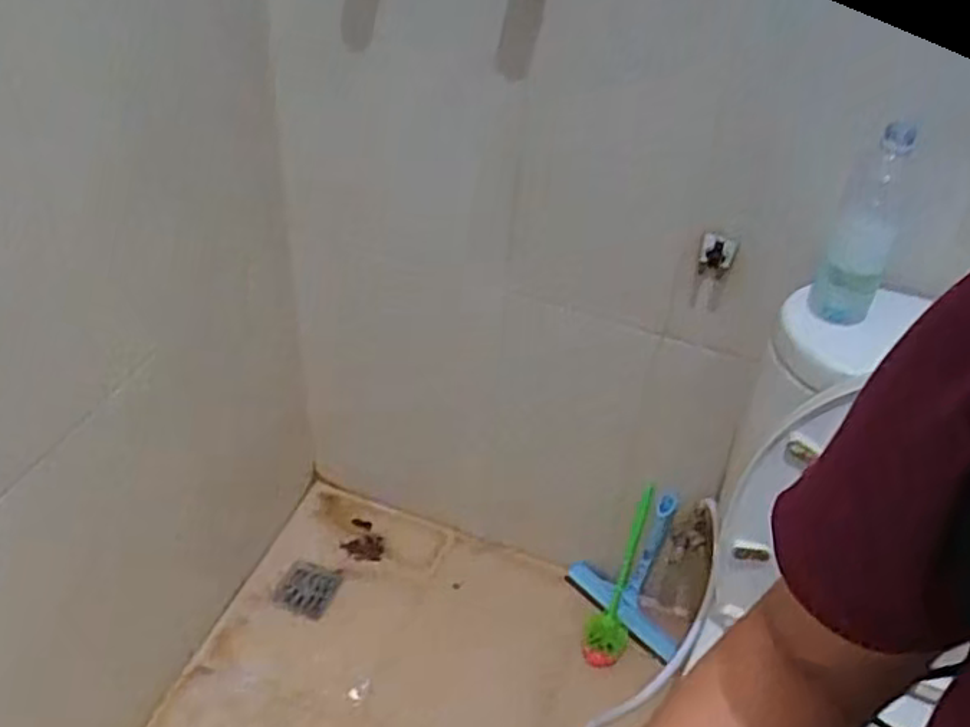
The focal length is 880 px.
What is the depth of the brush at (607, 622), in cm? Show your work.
Edge pixels: (643, 492), (612, 665)
Real size across the view ≈ 29.1 cm
Apparent size = sqrt((643 - 612)^2 + (665 - 492)^2) = 176 px
Depth = focal length * real size / apparent size = 880 * 29.1 / 176 = 145.5 cm
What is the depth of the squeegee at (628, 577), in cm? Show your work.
Edge pixels: (650, 486), (650, 652)
Real size across the view ≈ 27.4 cm
Apparent size = 652 - 486 = 166 px
Depth = focal length * real size / apparent size = 880 * 27.4 / 166 = 145.3 cm
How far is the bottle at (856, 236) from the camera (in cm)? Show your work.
Edge pixels: (901, 120), (831, 323)
Real size across the view ≈ 22.5 cm
Apparent size = sqrt((901 - 831)^2 + (323 - 120)^2) = 215 px
Depth = focal length * real size / apparent size = 880 * 22.5 / 215 = 92.1 cm
